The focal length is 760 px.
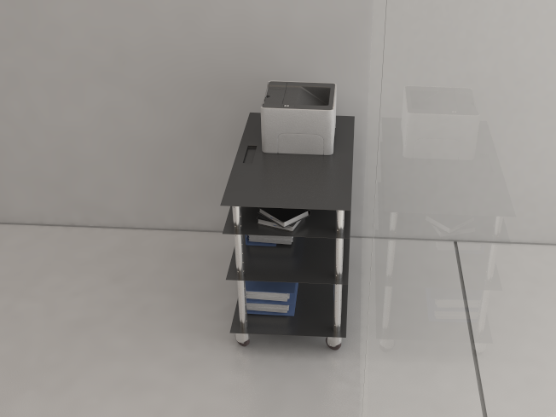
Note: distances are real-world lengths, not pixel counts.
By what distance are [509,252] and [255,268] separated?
10.7ft

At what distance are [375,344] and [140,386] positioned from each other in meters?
2.04

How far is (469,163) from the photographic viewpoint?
46 centimetres

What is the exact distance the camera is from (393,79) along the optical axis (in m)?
1.46

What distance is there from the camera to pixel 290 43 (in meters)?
4.05

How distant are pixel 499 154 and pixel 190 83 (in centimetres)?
396

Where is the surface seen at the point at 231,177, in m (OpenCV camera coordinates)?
(-0.21, -0.14, 3.52)

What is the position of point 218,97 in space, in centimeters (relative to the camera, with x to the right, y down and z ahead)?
(-32, -61, 426)

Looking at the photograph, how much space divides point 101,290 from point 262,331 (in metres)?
1.05

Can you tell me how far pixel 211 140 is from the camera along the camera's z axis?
4.40 meters

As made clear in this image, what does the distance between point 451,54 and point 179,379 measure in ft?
10.6

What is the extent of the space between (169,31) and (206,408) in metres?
1.97

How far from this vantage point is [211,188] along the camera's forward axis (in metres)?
4.56

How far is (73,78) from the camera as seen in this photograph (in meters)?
4.29

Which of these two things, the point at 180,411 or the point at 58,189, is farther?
the point at 58,189

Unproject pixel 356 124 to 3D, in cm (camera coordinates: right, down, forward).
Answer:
(44, -47, 425)

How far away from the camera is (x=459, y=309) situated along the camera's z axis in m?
0.48

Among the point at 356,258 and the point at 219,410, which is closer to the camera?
the point at 219,410

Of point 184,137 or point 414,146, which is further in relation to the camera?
point 184,137

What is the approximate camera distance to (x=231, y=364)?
12.1ft

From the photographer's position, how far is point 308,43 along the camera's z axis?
4.04 metres

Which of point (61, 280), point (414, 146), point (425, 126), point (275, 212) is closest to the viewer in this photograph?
point (425, 126)

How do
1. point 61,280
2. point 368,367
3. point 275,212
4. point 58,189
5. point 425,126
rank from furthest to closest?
point 58,189, point 61,280, point 275,212, point 368,367, point 425,126
